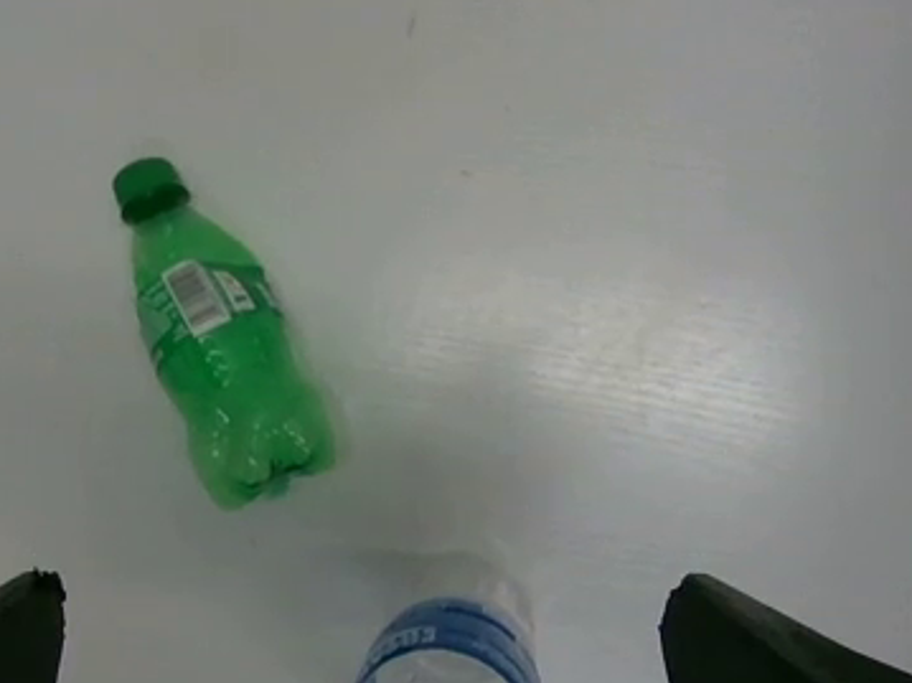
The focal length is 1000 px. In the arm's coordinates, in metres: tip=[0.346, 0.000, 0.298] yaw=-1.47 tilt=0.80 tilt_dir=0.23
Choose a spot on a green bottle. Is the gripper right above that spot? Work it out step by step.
Green bottle: at (240, 389)
Spot straight below the gripper: (455, 452)
Error right in the image ≈ -0.085 m
Error up in the image ≈ 0.029 m
Image right, in the arm's axes = (cos(yaw), sin(yaw)) = (cos(-1.47), sin(-1.47)) = (0.101, -0.995)
Image up, in the arm's axes = (-sin(yaw), cos(yaw)) = (0.995, 0.101)
Move = error right · image right + error up · image up = -0.085 · (0.101, -0.995) + 0.029 · (0.995, 0.101) = (0.020, 0.088) m
New position = tip + move = (0.346, 0.000) + (0.020, 0.088) = (0.366, 0.088) m
Length of the move = √(0.020² + 0.088²) = 0.090 m
Lined up (within 0.02 m)? 0.090 ≥ 0.02, so no
